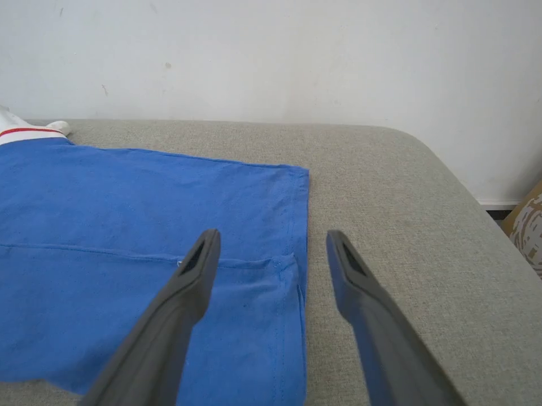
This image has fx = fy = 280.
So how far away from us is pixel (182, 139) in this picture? 37.4 cm
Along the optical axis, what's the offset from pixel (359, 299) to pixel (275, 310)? 13.3 cm
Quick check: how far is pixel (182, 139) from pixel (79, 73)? 28.9 cm
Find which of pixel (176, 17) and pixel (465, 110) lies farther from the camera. pixel (465, 110)
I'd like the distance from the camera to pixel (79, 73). 48.7 cm
